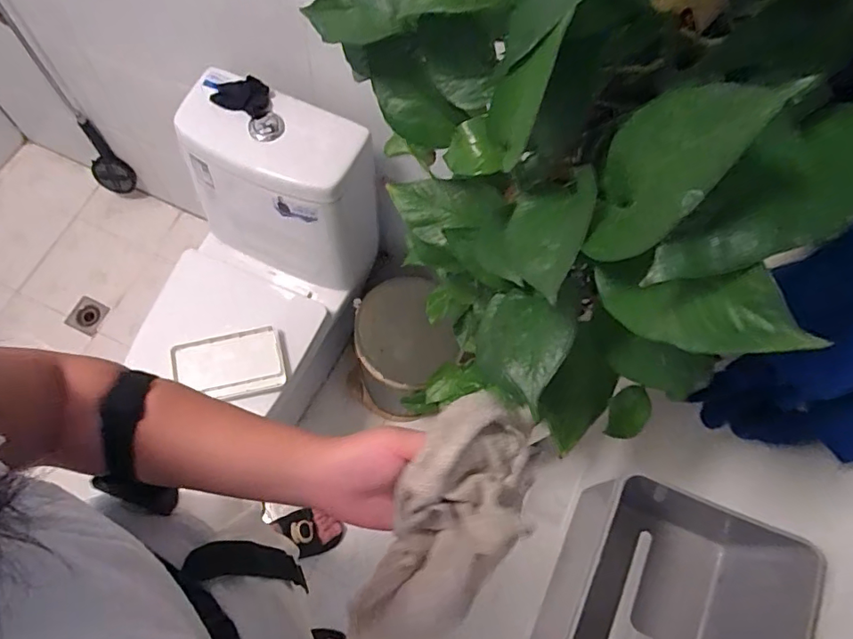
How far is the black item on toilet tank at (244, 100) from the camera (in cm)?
90.9
